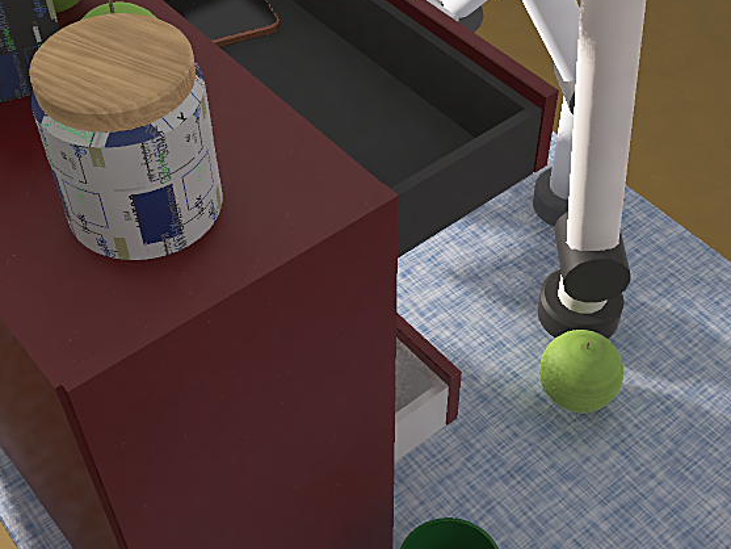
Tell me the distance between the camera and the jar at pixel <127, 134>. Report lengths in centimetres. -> 51.6
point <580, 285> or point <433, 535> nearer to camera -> point <433, 535>
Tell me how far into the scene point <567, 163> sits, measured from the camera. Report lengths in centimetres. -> 114.5
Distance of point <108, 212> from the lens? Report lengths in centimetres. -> 55.0
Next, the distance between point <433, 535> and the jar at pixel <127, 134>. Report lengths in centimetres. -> 47.5
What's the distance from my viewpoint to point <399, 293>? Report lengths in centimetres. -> 114.2
